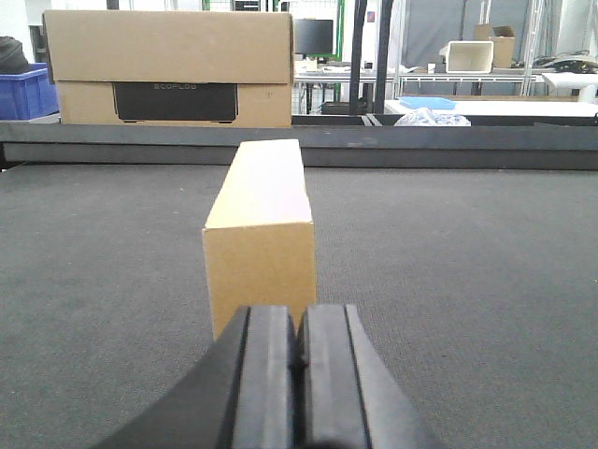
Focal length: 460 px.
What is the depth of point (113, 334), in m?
0.392
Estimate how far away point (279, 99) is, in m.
0.927
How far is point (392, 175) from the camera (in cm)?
87.6
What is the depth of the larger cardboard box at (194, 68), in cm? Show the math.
Actual span ≈ 46.4 cm
Edge pixels: (50, 66), (292, 70)
Span in pixels = √((292 - 50)² + (70 - 66)²) = 242 px
Distance from the camera = focal length × actual span / span in pixels = 460 × 46.4 / 242 = 88.2 cm
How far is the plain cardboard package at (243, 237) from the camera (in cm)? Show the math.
Actual span ≈ 5.2 cm
Edge pixels: (203, 242), (313, 229)
Span in pixels = √((313 - 203)² + (242 - 229)²) = 111 px
Distance from the camera = focal length × actual span / span in pixels = 460 × 5.2 / 111 = 21.5 cm
